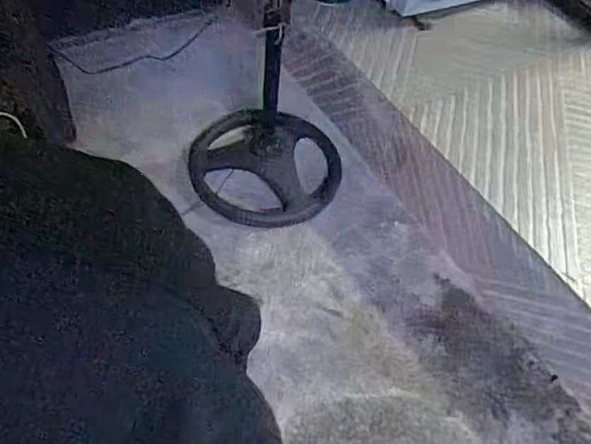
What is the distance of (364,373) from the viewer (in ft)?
3.91

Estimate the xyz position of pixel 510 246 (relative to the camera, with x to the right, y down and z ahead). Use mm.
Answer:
(479, 54, 1233)

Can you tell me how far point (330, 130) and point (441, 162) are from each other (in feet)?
1.25

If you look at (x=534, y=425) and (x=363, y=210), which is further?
(x=363, y=210)

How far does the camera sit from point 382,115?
4.781 ft

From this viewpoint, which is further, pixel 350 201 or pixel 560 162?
pixel 350 201

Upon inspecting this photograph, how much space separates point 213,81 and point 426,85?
0.58 m

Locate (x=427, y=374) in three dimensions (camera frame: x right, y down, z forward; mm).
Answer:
(286, 330, 1201)

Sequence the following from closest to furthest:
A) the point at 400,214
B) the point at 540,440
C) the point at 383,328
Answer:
the point at 540,440, the point at 383,328, the point at 400,214

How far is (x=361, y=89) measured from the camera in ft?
4.97

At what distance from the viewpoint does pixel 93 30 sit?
5.024 ft

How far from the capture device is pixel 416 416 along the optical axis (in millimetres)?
1136

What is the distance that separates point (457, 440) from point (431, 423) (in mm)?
59

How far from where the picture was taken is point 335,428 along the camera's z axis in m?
1.11

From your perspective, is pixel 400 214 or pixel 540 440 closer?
pixel 540 440

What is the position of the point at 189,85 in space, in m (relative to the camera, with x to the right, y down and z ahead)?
(-0.302, -0.391, 1.581)

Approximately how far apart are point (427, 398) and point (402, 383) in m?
0.06

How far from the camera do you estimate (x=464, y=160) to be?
1274 millimetres

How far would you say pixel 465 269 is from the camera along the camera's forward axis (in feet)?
4.40

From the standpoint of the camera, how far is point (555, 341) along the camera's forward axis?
3.871 ft

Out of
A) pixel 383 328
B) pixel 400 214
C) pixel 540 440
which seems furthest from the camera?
pixel 400 214

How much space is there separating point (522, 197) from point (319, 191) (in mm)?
508

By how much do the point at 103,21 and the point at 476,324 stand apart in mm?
1250
